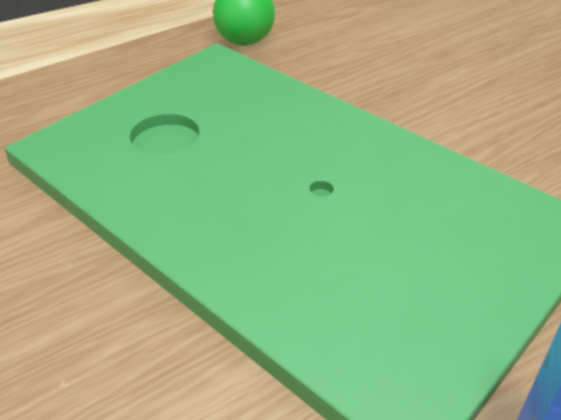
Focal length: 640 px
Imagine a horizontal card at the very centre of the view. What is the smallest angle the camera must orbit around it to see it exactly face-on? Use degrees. 47
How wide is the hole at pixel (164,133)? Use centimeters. 3
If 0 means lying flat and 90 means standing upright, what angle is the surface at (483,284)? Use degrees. 0
